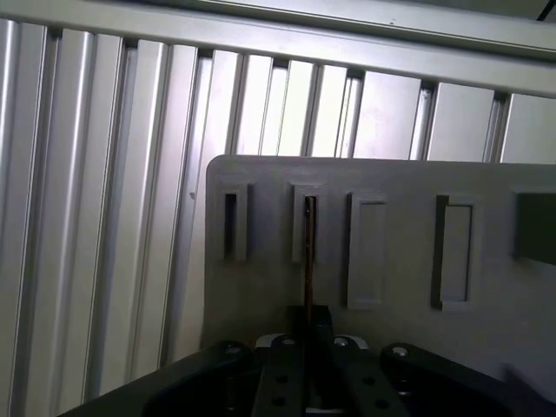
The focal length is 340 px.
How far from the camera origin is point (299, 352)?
0.367ft

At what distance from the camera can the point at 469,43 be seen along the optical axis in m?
0.179

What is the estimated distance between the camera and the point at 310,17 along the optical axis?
0.177m

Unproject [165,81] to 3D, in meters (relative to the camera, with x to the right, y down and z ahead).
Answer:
(-0.060, -0.069, 0.180)

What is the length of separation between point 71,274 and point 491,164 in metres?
0.230

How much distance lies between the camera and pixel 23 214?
0.599 feet

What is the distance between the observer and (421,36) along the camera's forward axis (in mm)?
179

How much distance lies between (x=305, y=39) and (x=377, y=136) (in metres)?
0.063

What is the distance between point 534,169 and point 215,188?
16.4 cm

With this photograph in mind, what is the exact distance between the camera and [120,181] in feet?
0.600

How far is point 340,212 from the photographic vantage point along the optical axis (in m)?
0.172

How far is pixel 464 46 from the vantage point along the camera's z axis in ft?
0.592

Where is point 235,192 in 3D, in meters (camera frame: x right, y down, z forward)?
(-0.019, -0.009, 0.155)

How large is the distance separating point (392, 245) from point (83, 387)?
0.606 feet

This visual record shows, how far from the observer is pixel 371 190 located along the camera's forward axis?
17.2 cm

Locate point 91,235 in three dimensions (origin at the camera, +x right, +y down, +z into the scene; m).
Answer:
(-0.101, 0.013, 0.184)

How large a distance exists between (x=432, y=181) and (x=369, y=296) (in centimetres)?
6.7

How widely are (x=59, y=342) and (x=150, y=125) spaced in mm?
129
